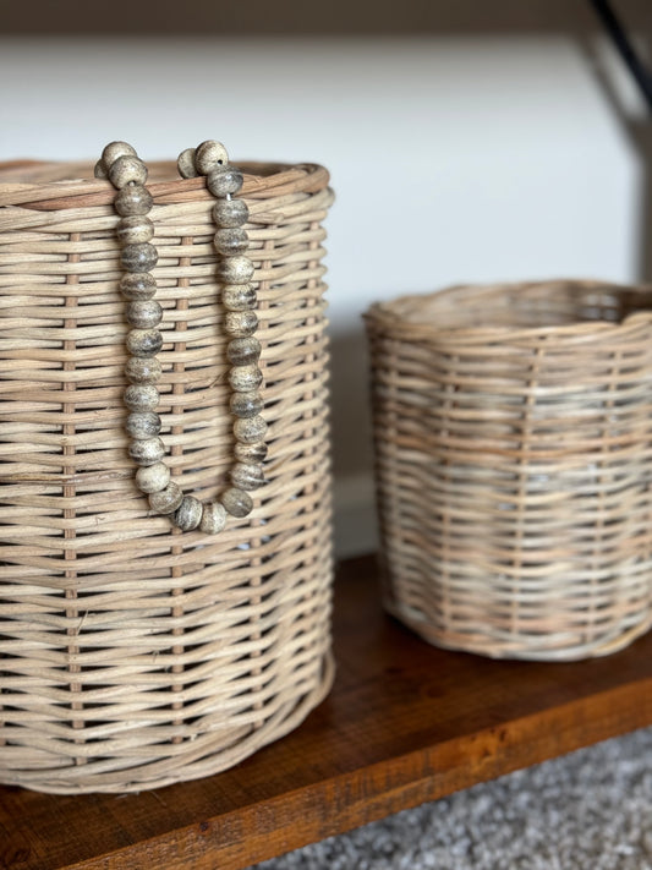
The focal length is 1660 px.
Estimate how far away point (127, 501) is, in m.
0.85
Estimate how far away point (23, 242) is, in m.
0.81
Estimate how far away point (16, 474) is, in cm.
84.2
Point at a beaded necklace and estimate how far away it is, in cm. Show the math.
Position in the image: (151, 335)
Opposite edges: (180, 156), (209, 534)
Span in the image = sqrt((209 - 180)^2 + (534 - 156)^2) = 379 px
Real span ≈ 19.0 cm
Distance = focal length * real span / span in the image = 1660 * 19.0 / 379 = 83.2 cm
